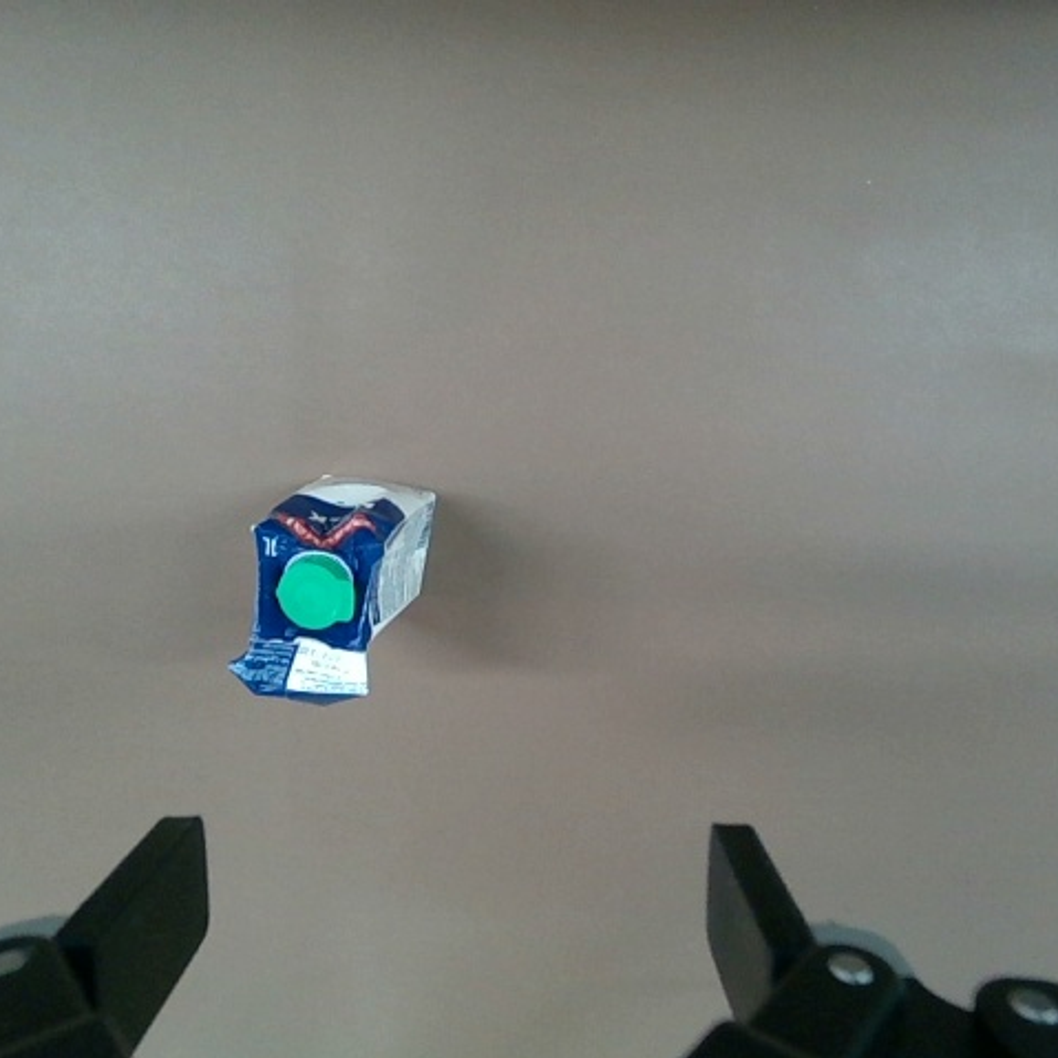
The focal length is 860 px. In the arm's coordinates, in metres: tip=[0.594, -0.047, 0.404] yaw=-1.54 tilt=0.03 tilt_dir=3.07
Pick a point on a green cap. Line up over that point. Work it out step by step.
Green cap: at (319, 584)
Spot straight below the gripper: (501, 534)
Error right in the picture ≈ -0.076 m
Error up in the picture ≈ 0.008 m, ignoring height (the point only appears below the landing spot because of the viewpoint)
Picture right, in the arm's axes = (cos(yaw), sin(yaw)) = (cos(-1.54), sin(-1.54)) = (0.031, -1.000)
Picture up, in the arm's axes = (-sin(yaw), cos(yaw)) = (1.000, 0.031)
Move = error right × picture right + error up × picture up = -0.076 × (0.031, -1.000) + 0.008 × (1.000, 0.031) = (0.006, 0.076) m
Target = tip + move = (0.594, -0.047) + (0.006, 0.076) = (0.600, 0.029) m
Distance to move = √(0.006² + 0.076²) = 0.076 m
Lined up to begin with (within 0.02 m)? 0.076 ≥ 0.02, so no
